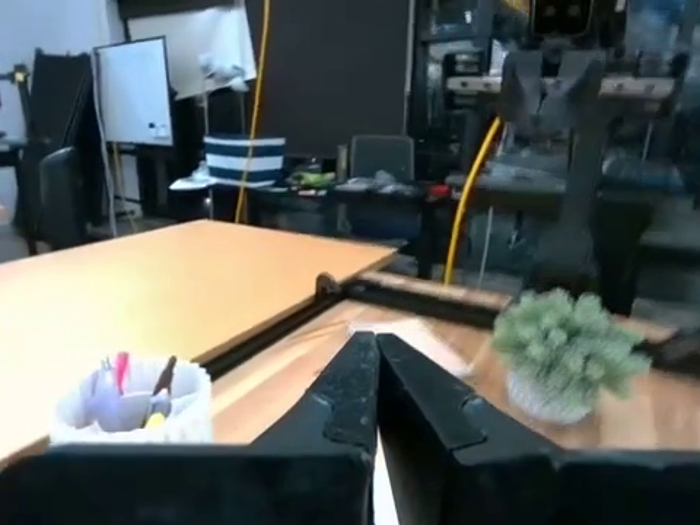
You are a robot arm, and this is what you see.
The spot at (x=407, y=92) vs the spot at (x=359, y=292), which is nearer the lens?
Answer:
the spot at (x=359, y=292)
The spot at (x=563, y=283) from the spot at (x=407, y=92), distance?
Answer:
about 2.70 m
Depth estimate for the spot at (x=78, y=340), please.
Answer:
about 0.71 m
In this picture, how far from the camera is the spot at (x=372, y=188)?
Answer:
about 2.47 m
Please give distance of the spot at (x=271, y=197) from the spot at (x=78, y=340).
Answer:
about 2.02 m
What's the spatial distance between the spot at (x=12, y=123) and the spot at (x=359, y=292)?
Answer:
about 3.30 m
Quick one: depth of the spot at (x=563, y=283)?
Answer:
about 0.69 m
